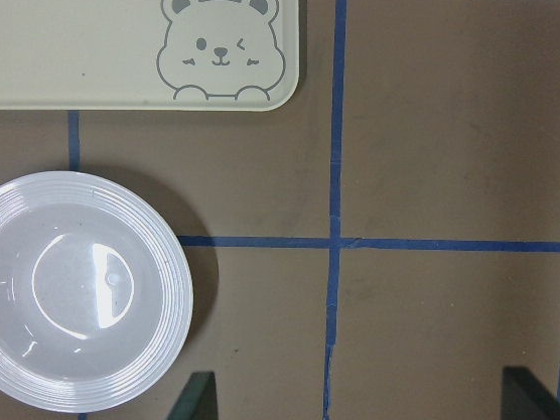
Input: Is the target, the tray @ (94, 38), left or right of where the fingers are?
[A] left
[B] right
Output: [A]
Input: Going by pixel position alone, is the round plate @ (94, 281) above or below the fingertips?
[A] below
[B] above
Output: [B]
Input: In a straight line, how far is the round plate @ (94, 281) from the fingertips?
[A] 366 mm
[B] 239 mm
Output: [A]
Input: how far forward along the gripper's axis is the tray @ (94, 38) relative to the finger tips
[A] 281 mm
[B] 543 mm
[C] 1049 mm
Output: [A]
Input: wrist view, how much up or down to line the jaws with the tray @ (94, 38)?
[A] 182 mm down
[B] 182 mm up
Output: [B]
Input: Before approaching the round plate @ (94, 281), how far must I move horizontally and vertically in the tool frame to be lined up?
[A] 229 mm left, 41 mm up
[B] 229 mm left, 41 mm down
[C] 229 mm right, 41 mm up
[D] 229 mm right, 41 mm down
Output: [B]
